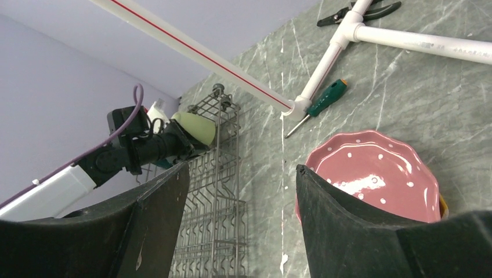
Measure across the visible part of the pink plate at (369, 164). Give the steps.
Real span ≈ 16.3 cm
Edges: (321, 145), (438, 196)
Span in pixels = sqrt((438 - 321)^2 + (196 - 145)^2) = 128 px
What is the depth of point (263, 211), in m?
0.51
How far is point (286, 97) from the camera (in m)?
0.58
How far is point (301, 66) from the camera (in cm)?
57.4
